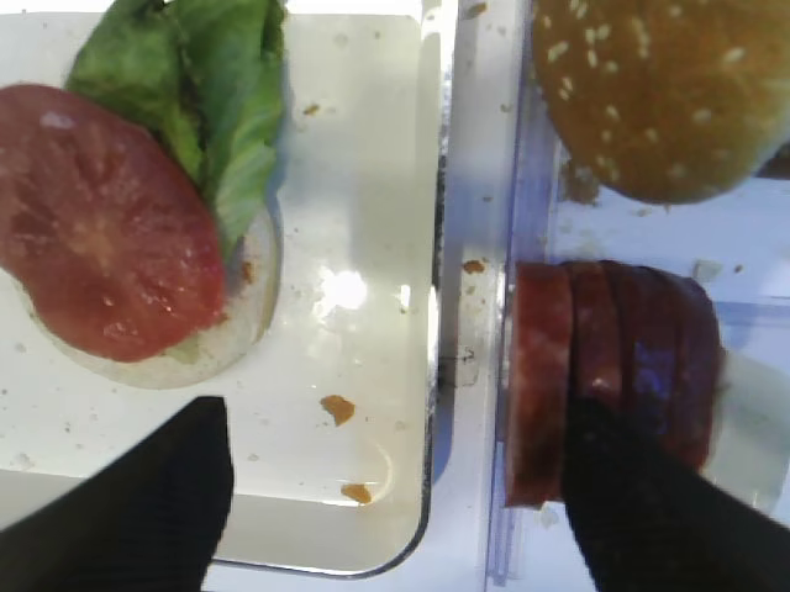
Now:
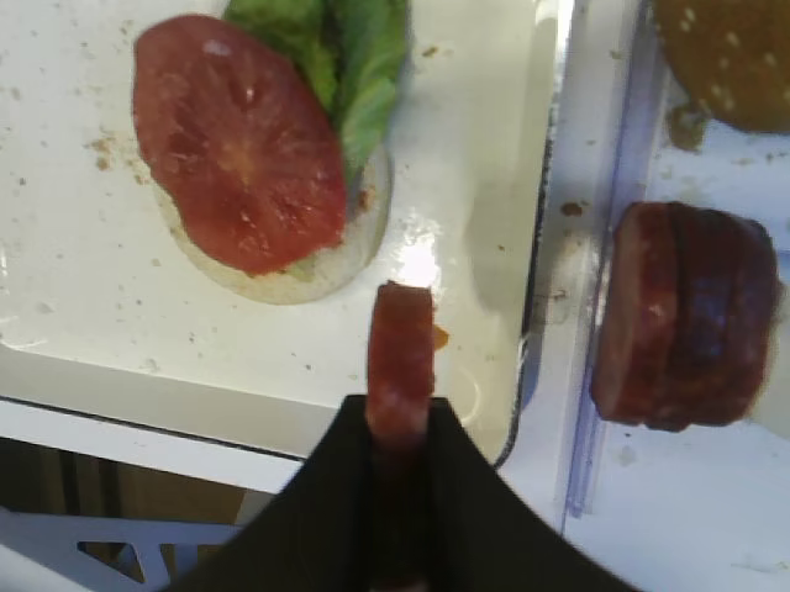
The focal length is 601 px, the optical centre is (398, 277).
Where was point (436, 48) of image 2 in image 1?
[317, 106]
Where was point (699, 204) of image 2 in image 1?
[599, 257]
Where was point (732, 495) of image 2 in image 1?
hidden
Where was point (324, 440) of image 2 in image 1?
on the gripper
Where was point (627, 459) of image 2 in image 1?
[549, 520]
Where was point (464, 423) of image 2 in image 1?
[376, 500]
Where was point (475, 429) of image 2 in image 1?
[387, 505]
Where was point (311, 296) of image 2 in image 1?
[198, 378]
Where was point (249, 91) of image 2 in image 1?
[100, 166]
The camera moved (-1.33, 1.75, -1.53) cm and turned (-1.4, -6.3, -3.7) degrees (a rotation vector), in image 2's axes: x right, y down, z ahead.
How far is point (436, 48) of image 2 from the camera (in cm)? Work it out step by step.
Same point in image 1: (317, 106)
Lens distortion: small
Without the rotation = (317, 106) rotated by (1.4, 6.3, 3.7) degrees = (395, 89)
Shift in x = 395 - 436 = -41 px
Pixels from centre = 395 - 398 = -3 px
Depth = (focal length * move right - pixels from centre * move ahead) / shift = (601 * (-1.33) - (-3) * (-1.53)) / (-41) = (-799.33 - 4.59) / (-41) = -803.92 / (-41) = 19.6 cm
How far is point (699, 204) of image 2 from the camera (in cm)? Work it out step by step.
Same point in image 1: (599, 257)
Lens distortion: small
Without the rotation = (599, 257) rotated by (1.4, 6.3, 3.7) degrees = (677, 257)
Shift in y = 257 - 204 = 53 px
Pixels from centre = 257 - 277 = -20 px
Depth = (focal length * move down - pixels from centre * move ahead) / shift = (601 * 1.75 - (-20) * (-1.53)) / 53 = (1051.75 - 30.6) / 53 = 1021.15 / 53 = 19.3 cm
